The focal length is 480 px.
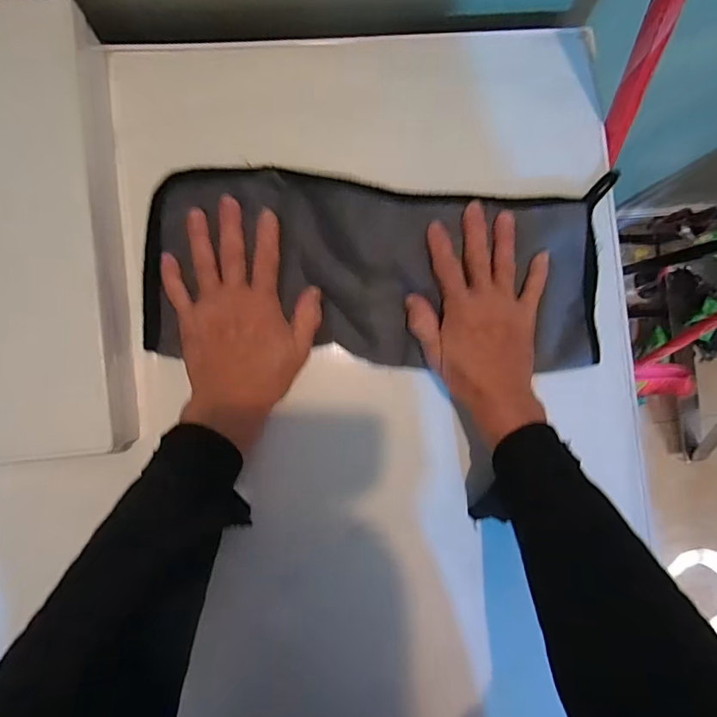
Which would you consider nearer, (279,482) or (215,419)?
(215,419)

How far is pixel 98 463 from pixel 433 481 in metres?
0.271

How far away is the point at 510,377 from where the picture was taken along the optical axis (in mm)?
358

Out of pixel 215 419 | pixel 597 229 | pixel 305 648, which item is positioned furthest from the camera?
pixel 597 229

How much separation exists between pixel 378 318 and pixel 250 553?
0.203 meters

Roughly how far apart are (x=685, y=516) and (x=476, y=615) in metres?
1.126

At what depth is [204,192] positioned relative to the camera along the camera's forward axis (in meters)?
0.366

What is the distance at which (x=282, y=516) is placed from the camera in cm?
37.3

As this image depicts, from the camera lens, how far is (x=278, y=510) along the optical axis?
0.372 meters

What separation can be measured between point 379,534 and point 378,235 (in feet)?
0.773

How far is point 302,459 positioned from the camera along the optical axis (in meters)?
0.379

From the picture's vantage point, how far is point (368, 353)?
1.229ft

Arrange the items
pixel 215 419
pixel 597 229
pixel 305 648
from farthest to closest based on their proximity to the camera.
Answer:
pixel 597 229
pixel 305 648
pixel 215 419

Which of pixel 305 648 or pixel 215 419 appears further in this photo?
pixel 305 648

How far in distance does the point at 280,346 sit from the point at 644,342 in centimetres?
115.9

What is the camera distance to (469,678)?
0.387 metres

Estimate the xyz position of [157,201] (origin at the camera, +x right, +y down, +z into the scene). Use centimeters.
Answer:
(-14.9, -11.7, 35.8)

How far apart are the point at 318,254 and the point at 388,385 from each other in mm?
116

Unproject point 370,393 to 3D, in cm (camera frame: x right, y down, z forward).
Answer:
(1.0, 2.8, 38.3)

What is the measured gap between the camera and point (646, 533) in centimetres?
40.2

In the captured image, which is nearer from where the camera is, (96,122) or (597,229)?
(96,122)

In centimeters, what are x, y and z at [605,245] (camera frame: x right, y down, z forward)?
(20.8, -9.5, 40.5)

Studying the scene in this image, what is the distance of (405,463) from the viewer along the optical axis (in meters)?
0.388
